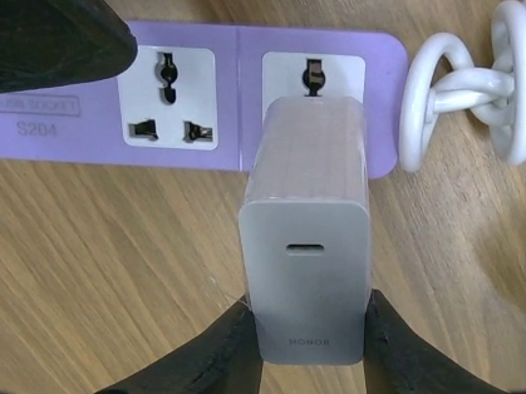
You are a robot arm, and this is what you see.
To pick up the white plug, how wide is it across (metres)? Roughly is fine.
0.03 m.
Give me the range from the camera to the white plug. Give it in metres. Roughly is fine.
0.11 m.
